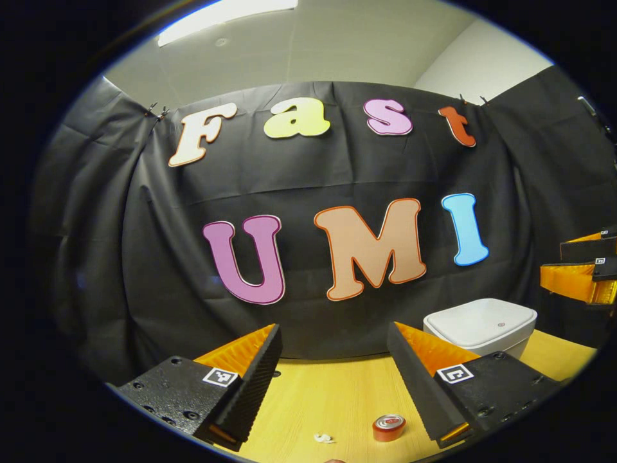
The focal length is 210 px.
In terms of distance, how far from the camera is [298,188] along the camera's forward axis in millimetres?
612

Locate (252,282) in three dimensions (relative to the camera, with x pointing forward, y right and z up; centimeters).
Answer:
(59.5, -17.3, -17.4)

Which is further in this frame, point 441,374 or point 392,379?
point 392,379

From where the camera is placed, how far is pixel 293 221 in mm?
595

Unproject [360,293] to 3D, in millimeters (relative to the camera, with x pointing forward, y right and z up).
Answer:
(570, 153, -209)

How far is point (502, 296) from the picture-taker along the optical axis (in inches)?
17.85

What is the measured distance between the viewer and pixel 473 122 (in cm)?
62.0

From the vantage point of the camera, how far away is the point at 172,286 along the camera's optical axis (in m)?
0.59

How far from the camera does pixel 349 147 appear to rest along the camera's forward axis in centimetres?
62.3

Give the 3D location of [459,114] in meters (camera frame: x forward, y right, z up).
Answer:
(0.627, 0.693, 0.659)

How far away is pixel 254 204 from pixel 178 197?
33.4 cm

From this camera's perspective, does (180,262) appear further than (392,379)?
Yes

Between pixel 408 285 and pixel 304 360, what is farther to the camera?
pixel 304 360

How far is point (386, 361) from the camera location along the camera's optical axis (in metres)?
0.54

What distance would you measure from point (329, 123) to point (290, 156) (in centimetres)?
19.9

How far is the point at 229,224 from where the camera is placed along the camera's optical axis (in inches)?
24.18

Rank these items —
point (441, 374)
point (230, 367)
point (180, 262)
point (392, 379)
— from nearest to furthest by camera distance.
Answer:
1. point (441, 374)
2. point (230, 367)
3. point (392, 379)
4. point (180, 262)

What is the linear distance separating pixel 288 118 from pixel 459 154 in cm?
68.0

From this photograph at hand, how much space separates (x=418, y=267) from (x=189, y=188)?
84.6 centimetres

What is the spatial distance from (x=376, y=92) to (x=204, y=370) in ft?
3.33

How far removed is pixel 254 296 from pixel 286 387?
1.202ft

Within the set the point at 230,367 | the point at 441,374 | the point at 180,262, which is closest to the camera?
the point at 441,374

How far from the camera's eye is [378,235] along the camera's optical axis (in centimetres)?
57.8
